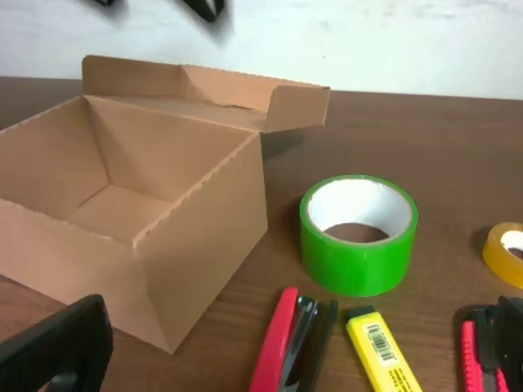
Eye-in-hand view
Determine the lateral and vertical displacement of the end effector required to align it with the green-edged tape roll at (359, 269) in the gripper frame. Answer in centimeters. Right: 3.7 centimeters, down: 10.9 centimeters
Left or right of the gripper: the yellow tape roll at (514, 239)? Right
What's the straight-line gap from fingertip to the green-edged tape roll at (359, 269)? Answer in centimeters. 19.2 centimeters
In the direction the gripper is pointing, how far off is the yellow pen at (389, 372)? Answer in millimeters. 90 millimeters
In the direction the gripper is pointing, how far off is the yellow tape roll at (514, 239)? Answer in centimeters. 20.1 centimeters
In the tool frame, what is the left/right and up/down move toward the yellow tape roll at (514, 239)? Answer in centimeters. Right: 17.0 centimeters, down: 11.7 centimeters
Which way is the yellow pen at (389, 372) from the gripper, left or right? Right
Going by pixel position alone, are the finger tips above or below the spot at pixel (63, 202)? Below
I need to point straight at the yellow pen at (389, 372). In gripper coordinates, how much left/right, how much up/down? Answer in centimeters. Right: 4.9 centimeters, down: 13.4 centimeters
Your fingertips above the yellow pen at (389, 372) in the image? Yes
